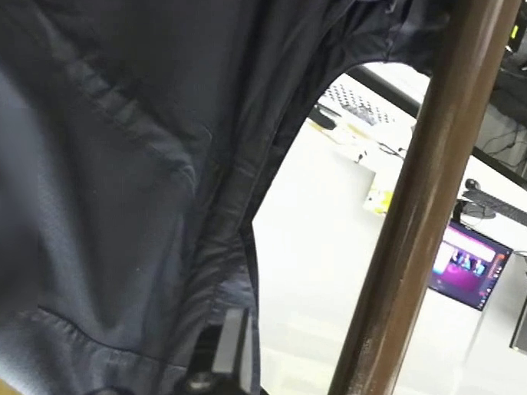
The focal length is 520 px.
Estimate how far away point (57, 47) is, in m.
0.240
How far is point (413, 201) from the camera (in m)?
0.325
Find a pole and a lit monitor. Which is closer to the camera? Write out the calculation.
Pole: pixel (419, 217), depth ~ 32.2 cm
Lit monitor: pixel (468, 266), depth ~ 264.2 cm
Compare the depths: 32.2 < 264.2
Answer: pole
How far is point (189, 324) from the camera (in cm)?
27.6
